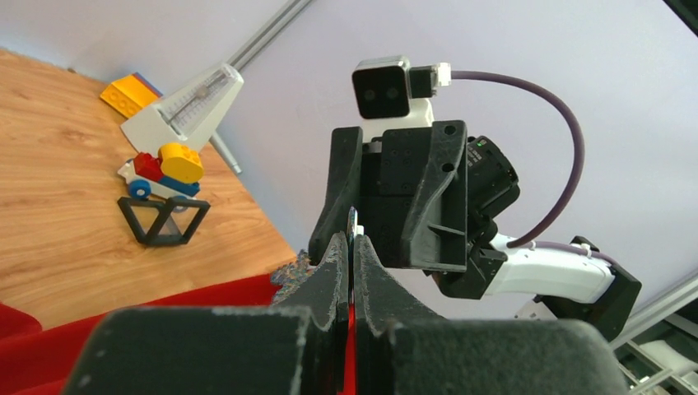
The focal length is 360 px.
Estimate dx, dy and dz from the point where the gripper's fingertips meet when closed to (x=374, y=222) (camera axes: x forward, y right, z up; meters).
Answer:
(0.102, 0.015, 0.002)

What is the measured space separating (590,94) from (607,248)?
0.328 m

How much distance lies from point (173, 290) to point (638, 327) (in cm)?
87.6

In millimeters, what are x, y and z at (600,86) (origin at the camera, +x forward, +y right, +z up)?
(735, 511, 238)

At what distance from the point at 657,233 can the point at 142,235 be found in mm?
938

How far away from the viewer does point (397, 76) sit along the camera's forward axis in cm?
26.7

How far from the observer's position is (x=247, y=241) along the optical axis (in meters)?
0.672

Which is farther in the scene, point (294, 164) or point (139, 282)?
point (294, 164)

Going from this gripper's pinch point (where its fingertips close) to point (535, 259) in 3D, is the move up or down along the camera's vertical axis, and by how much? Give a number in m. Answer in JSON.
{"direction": "down", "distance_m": 0.048}

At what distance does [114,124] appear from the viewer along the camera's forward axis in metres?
0.571

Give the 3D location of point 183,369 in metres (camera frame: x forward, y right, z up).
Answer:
(0.031, -0.015, -0.015)

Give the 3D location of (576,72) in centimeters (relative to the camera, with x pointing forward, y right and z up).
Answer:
(74.3, 46.6, 27.2)

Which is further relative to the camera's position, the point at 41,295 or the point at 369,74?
the point at 41,295

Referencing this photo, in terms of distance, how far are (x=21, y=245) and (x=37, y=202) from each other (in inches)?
2.49

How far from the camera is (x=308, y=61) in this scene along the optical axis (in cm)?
85.3

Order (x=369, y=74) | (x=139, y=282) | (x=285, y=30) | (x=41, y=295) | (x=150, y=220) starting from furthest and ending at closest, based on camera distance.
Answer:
(x=285, y=30) > (x=150, y=220) > (x=139, y=282) > (x=41, y=295) > (x=369, y=74)

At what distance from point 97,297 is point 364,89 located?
331mm

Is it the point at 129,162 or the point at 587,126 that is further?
the point at 587,126

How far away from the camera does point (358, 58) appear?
832 mm

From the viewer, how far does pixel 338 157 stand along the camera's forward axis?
0.795 feet

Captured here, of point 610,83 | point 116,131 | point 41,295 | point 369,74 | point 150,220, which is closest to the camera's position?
point 369,74

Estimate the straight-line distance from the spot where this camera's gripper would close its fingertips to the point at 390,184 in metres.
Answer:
0.111

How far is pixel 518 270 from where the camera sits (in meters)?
0.382

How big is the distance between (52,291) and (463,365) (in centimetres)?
41.3

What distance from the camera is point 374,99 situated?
281 mm

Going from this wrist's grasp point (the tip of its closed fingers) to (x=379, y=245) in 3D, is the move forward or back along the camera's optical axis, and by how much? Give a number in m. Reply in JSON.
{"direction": "forward", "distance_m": 0.097}

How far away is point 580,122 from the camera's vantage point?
29.40 inches
